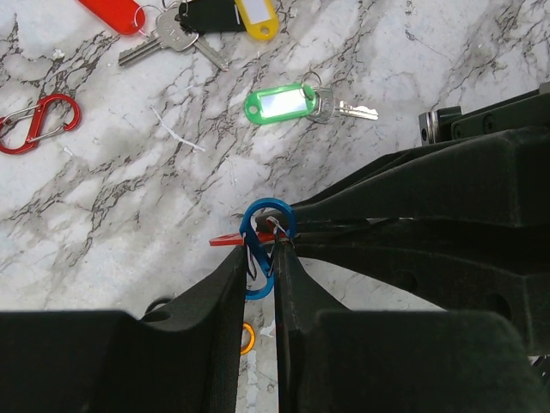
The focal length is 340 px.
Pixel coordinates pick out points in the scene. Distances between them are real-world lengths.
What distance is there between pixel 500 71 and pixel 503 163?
0.787 feet

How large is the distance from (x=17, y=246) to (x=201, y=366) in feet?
0.662

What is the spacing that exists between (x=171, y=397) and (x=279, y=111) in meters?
0.199

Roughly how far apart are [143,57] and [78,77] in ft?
0.133

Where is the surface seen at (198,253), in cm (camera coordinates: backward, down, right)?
(-21.5, 2.7, -5.1)

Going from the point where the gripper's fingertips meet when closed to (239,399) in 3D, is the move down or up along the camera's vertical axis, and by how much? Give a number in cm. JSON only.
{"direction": "down", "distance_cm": 10.5}

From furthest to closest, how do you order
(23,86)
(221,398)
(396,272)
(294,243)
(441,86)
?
1. (441,86)
2. (23,86)
3. (294,243)
4. (396,272)
5. (221,398)

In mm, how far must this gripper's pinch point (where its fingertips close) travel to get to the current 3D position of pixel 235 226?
74

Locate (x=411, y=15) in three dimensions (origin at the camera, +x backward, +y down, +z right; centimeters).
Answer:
(-24.4, -14.3, 9.7)

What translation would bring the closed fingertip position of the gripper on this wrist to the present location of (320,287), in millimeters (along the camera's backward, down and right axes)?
(55, 3, 19)

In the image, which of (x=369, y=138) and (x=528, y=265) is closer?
(x=528, y=265)

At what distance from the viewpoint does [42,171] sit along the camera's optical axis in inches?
7.86

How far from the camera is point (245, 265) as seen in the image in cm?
12.4

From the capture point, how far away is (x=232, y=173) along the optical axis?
0.220 m

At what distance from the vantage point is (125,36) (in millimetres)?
209

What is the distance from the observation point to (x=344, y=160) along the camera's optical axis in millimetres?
233

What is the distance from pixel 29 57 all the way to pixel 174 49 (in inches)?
3.31

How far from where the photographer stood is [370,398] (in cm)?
2.9

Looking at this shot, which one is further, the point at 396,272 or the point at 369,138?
the point at 369,138

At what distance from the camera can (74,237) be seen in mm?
202

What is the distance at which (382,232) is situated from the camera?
125 mm

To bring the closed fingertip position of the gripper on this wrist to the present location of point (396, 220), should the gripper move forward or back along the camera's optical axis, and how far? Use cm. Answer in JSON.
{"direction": "back", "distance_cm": 2.3}

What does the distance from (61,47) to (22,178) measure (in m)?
0.082

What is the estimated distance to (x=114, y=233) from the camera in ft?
0.677

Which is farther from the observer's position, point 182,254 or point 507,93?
point 507,93

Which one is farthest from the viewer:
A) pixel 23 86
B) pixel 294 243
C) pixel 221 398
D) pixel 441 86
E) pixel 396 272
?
pixel 441 86

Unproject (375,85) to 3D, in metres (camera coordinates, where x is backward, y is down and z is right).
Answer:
(-0.238, -0.089, 0.069)
